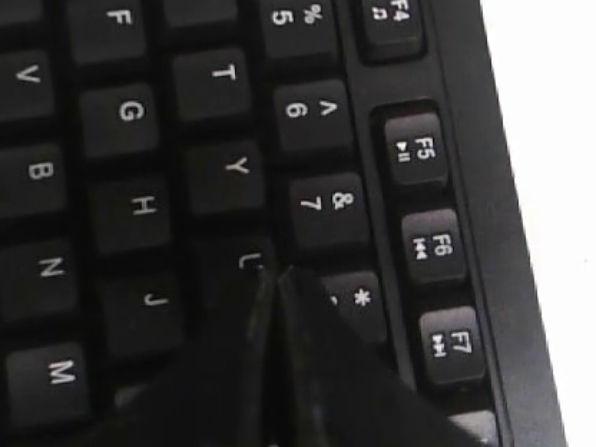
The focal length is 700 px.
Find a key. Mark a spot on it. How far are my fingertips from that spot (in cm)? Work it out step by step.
Where the fingertips would meet: at (275, 357), depth ~ 12.0 cm
Key: at (26, 176), depth ~ 13.4 cm
Ahead = object depth - fingertip depth = 13.4 - 12.0 = 1.4 cm
Right of the fingertips ~ -4.7 cm
Down from the fingertips ~ -3.0 cm
Total distance = sqrt(ahead**2 + right**2 + down**2) = sqrt(1.4**2 + (-4.7)**2 + (-3.0)**2) = 5.7 cm
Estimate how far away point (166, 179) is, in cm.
13.5
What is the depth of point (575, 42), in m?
0.162
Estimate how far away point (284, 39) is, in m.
0.138
